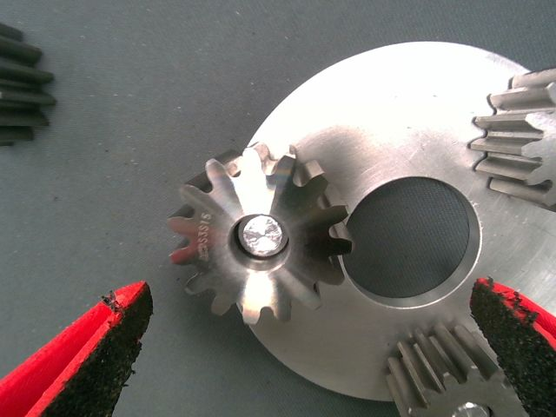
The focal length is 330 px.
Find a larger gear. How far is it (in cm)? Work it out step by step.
Pixel: (217, 239)
Edge pixels: (178, 263), (345, 207)
Span in pixels = sqrt((345 - 178)^2 + (263 - 207)^2) = 176 px
True span ≈ 4.8 cm
Distance = focal length * true span / span in pixels = 330 * 4.8 / 176 = 9.0 cm
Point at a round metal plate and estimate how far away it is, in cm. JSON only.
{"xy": [409, 104], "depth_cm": 11.2}
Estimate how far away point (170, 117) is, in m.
0.12
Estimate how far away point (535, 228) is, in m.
0.12
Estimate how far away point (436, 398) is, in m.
0.11
